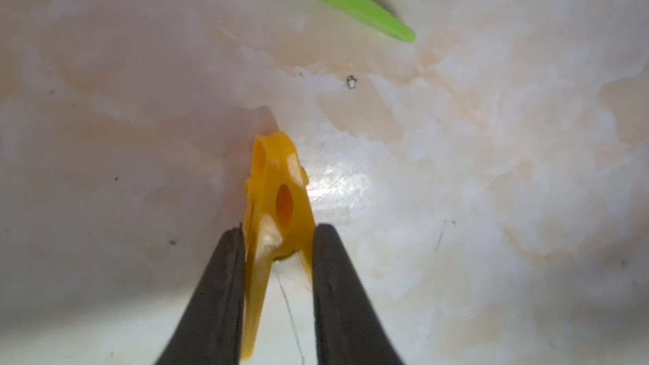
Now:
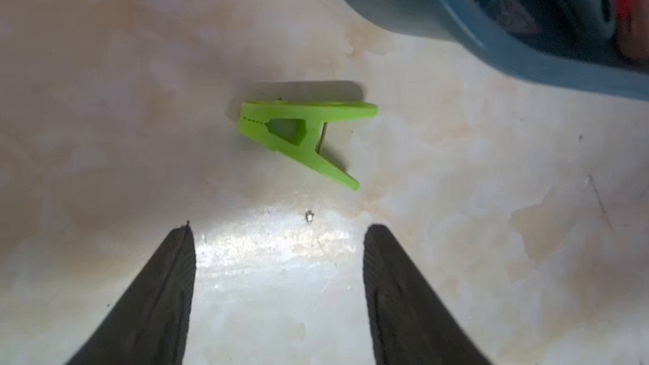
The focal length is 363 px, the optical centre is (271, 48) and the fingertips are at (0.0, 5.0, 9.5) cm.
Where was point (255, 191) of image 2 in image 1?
[283, 47]
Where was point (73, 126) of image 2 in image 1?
out of view
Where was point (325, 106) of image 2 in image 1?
out of view
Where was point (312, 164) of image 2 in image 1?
[354, 9]
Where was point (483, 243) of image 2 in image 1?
[564, 122]
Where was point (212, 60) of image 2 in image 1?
out of view
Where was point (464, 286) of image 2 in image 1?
[540, 171]
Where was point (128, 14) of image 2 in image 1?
out of view
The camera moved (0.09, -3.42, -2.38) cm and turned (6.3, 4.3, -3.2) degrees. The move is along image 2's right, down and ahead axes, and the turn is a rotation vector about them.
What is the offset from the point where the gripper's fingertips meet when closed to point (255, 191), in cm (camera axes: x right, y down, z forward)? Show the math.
Same point in image 1: (283, 47)
Lens distortion: small, but non-square pixels can throw off triangulation
Depth ~ 12.3 cm
Right of the camera ~ -0.5 cm
Down from the camera ~ 4.5 cm
Offset = (right, down, depth) - fingertips = (-0.5, 4.5, 12.3) - (0.0, 5.0, 9.5) = (-0.5, -0.5, 2.8) cm
Between the fingers? no
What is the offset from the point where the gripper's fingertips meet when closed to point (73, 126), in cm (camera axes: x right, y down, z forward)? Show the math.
Same point in image 1: out of view, so can't triangulate
Depth ~ 10.6 cm
Right of the camera ~ -5.8 cm
Down from the camera ~ 2.1 cm
Offset = (right, down, depth) - fingertips = (-5.8, 2.1, 10.6) - (0.0, 5.0, 9.5) = (-5.8, -2.9, 1.1) cm
Between the fingers? no
